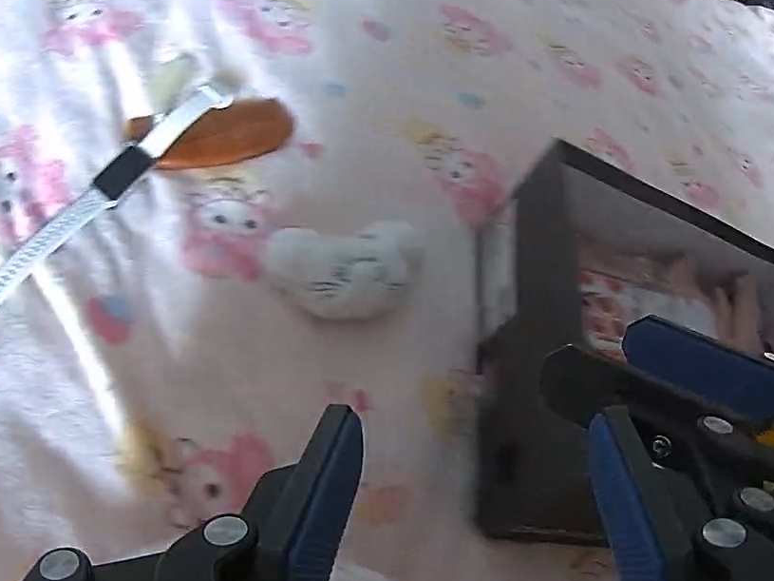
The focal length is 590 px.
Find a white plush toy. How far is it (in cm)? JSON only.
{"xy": [361, 275], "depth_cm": 33.0}
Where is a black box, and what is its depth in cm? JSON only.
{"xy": [524, 481], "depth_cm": 29.6}
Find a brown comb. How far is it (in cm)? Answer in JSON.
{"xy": [245, 129], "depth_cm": 37.8}
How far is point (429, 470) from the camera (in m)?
0.314
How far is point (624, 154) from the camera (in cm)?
62.8
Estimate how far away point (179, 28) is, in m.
0.388
